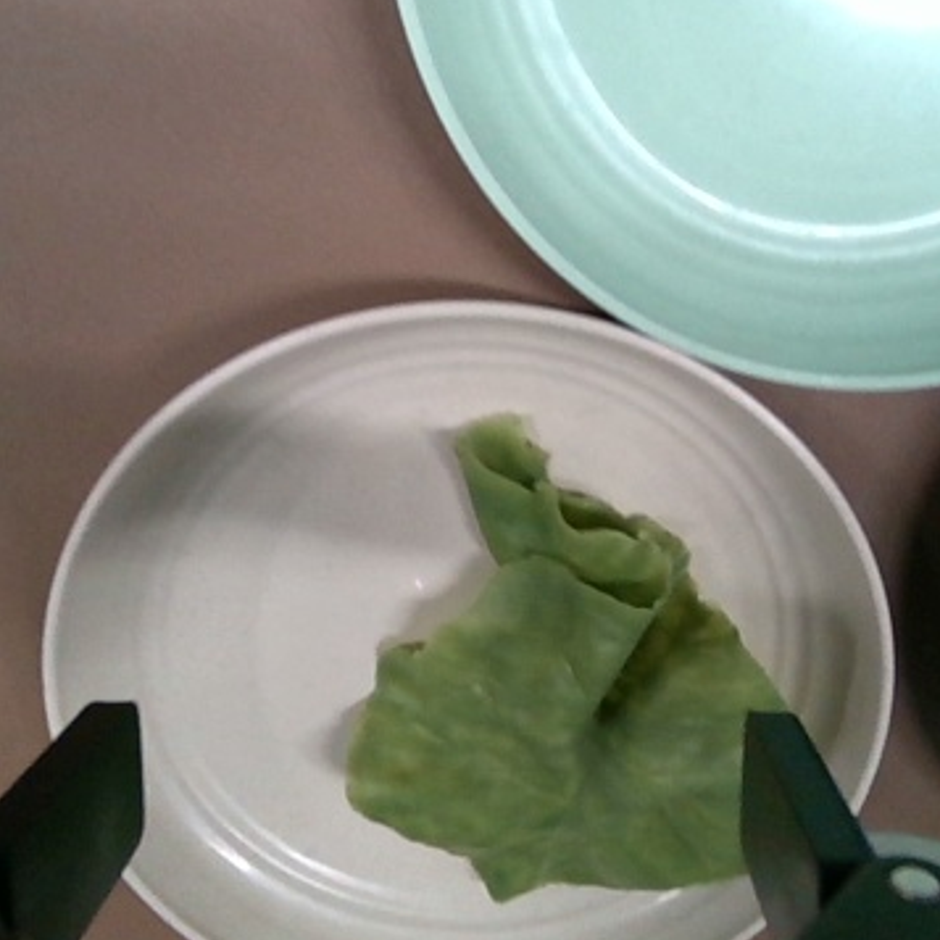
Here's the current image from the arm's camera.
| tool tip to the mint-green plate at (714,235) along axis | 6.0cm |
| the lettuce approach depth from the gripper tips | 7.3cm |
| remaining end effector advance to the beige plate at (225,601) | 8.5cm |
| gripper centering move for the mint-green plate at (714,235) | Right: 5.4cm, up: 8.7cm |
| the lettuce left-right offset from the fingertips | Right: 2.5cm |
